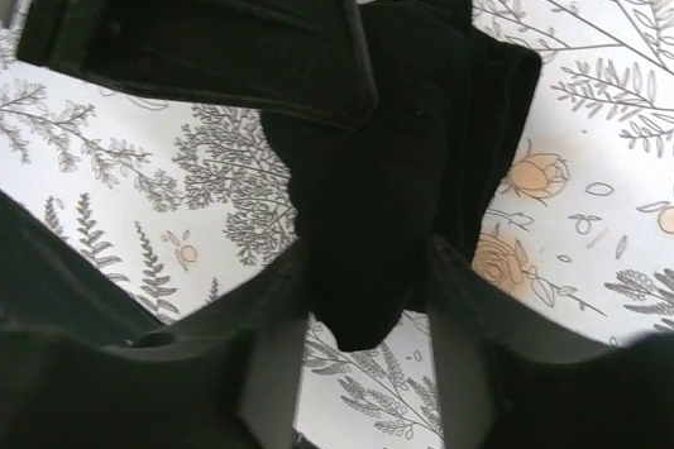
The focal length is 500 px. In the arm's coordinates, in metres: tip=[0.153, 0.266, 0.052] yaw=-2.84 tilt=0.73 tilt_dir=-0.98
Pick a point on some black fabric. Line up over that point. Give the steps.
Black fabric: at (402, 180)
Going straight down, the gripper lands at: (368, 249)
Offset right in the picture ≈ 0.011 m
Offset up in the picture ≈ 0.022 m
Picture right, in the arm's axes = (cos(yaw), sin(yaw)) = (cos(-2.84), sin(-2.84)) = (-0.955, -0.297)
Picture up, in the arm's axes = (-sin(yaw), cos(yaw)) = (0.297, -0.955)
Move = offset right · picture right + offset up · picture up = 0.011 · (-0.955, -0.297) + 0.022 · (0.297, -0.955) = (-0.004, -0.024) m
New position = tip + move = (0.153, 0.266) + (-0.004, -0.024) = (0.149, 0.242) m
Length of the move = √((-0.004)² + (-0.024)²) = 0.024 m
Already lined up (within 0.02 m)? 0.024 ≥ 0.02, so no
